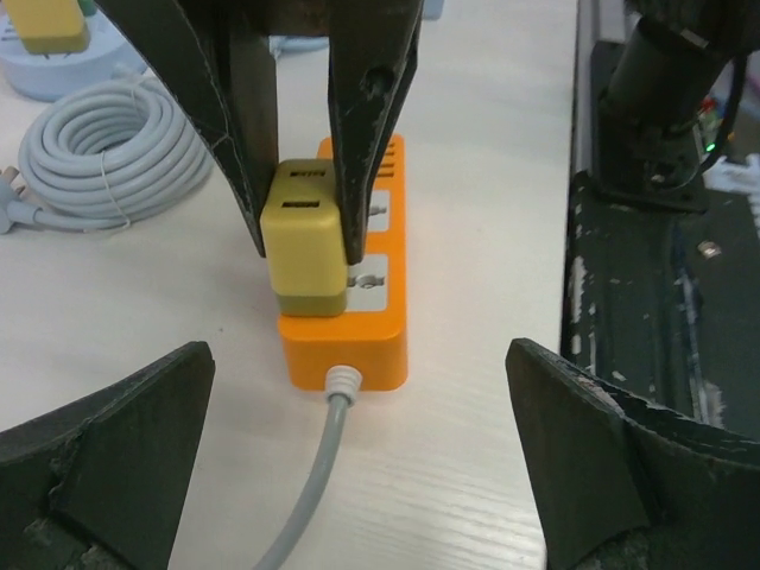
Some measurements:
What would the coordinates of the orange power strip be in the camera's reference frame (x right, y down, z forward), in metres? (-0.004, 0.018, 0.182)
Find the displacement vector from the gripper fingertips to the yellow plug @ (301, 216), in metres, with components along the camera axes, x right, y down, z forward. (-0.019, -0.041, 0.013)
